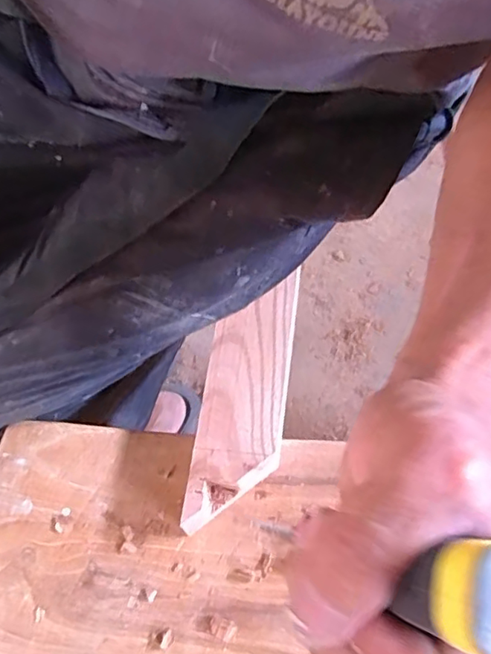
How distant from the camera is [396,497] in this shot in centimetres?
13.9

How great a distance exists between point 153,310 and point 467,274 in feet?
0.777

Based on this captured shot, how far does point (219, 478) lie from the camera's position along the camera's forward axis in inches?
15.09

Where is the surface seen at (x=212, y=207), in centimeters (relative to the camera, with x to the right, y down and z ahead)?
(-2.0, -7.3, 37.3)

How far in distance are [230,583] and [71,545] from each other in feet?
0.390

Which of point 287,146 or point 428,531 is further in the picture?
point 287,146

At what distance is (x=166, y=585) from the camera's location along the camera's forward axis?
38.2 cm

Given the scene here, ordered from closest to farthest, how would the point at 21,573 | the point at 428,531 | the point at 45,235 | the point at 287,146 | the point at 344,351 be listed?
the point at 428,531 → the point at 287,146 → the point at 21,573 → the point at 45,235 → the point at 344,351

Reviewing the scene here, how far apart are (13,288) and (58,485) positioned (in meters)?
0.149

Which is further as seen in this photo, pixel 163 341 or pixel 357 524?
pixel 163 341

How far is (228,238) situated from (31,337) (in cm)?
15.9

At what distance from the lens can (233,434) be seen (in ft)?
1.311

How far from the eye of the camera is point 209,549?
394 millimetres

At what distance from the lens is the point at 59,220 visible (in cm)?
44.5

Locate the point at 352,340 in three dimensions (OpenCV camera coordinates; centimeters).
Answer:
(19.2, 3.0, 100.6)

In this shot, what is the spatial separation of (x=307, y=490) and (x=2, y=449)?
235 mm

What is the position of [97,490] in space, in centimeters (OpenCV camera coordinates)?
(-11.1, 12.5, 42.1)

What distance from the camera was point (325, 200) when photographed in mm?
354

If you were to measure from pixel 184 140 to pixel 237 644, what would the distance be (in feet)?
1.081

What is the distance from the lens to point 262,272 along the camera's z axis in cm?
42.4

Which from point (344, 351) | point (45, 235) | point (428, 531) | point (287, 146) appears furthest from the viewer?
point (344, 351)

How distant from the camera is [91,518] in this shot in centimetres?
40.9

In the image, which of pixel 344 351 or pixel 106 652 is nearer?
pixel 106 652
